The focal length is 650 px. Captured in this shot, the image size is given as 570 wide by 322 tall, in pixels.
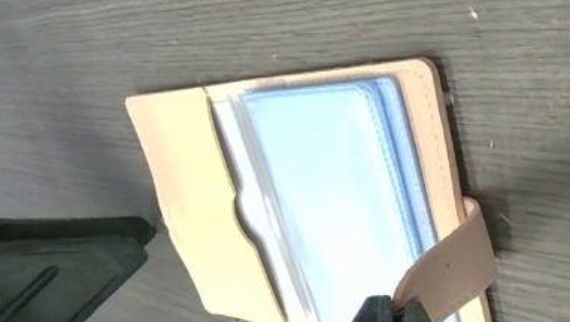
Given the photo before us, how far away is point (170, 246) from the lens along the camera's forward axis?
1.075 ft

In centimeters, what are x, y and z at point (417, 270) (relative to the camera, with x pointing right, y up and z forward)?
(3.0, -2.5, 14.4)

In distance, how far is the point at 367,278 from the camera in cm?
21.6

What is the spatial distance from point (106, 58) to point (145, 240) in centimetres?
7.9

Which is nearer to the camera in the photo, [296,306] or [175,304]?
[296,306]

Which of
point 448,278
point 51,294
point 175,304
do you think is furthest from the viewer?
point 175,304

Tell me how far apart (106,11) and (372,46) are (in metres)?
0.136

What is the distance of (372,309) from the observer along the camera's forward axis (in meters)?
0.128

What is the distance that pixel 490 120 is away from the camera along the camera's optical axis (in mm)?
166

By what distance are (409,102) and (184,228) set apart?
14.8cm

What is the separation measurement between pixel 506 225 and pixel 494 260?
1.1 centimetres

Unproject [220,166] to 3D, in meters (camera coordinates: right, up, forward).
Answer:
(-0.023, -0.003, 0.252)

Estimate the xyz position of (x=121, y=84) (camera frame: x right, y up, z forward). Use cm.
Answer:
(-6.7, 3.1, 29.6)

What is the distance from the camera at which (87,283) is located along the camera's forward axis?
0.291 m

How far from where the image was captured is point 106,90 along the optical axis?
0.309 meters

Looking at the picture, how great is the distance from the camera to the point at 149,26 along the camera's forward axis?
10.38 inches

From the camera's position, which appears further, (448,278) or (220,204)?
(220,204)

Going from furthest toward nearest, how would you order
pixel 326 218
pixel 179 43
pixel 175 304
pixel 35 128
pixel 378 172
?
pixel 35 128, pixel 175 304, pixel 179 43, pixel 326 218, pixel 378 172

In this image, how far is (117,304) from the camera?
0.411 meters

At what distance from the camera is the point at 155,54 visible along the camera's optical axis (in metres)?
0.268

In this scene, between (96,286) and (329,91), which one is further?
(96,286)

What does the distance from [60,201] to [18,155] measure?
4.2 cm

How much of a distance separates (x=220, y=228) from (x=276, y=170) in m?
0.053
